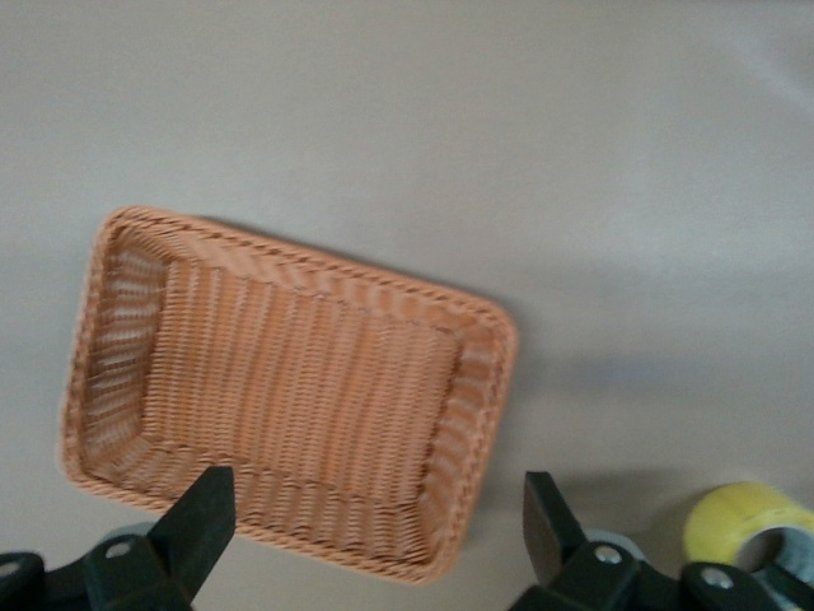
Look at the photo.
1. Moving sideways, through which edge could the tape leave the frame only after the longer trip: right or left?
left
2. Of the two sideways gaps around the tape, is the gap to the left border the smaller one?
no
